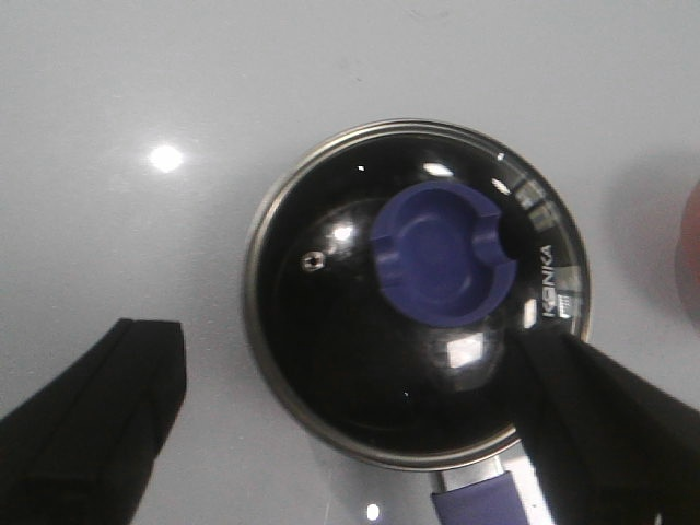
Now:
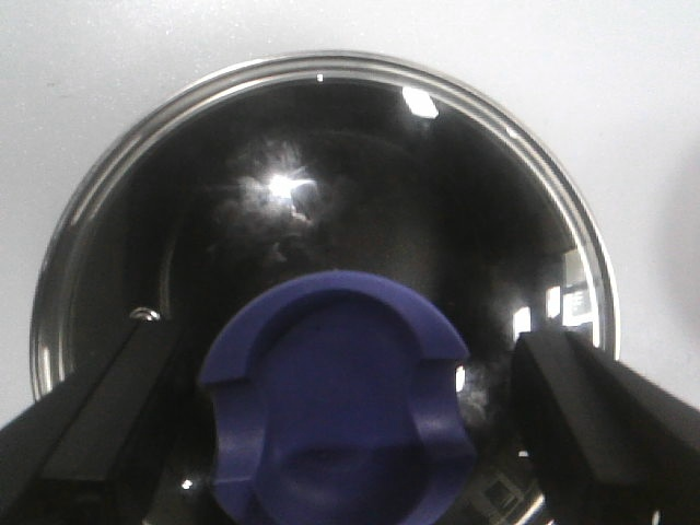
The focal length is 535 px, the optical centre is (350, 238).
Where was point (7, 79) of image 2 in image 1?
[166, 199]
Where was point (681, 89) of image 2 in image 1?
[586, 153]
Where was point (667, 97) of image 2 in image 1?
[579, 159]
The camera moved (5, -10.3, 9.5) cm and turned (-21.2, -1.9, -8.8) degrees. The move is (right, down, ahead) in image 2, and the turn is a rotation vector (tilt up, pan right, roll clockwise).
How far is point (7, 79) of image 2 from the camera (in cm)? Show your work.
Same point in image 1: (166, 199)
Lens distortion: small
Corrected for the turn = (166, 199) rotated by (21.2, 1.9, 8.8) degrees = (191, -44)
Shift in x = 191 - 7 = 184 px
Pixels from centre = 191 - 350 = -159 px
Depth = (focal length * move right - pixels from centre * move ahead) / shift = (535 * 5 - (-159) * 9.5) / 184 = (2675 - (-1510.5)) / 184 = 4185.5 / 184 = 22.7 cm
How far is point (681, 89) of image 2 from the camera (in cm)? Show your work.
Same point in image 1: (586, 153)
Lens distortion: small
Corrected for the turn = (586, 153) rotated by (21.2, 1.9, 8.8) degrees = (668, -29)
Shift in y = -29 - 89 = -118 px
Pixels from centre = -29 - 238 = -267 px
Depth = (focal length * move down - pixels from centre * move ahead) / shift = (535 * (-10.3) - (-267) * 9.5) / (-118) = (-5510.5 - (-2536.5)) / (-118) = -2974 / (-118) = 25.2 cm
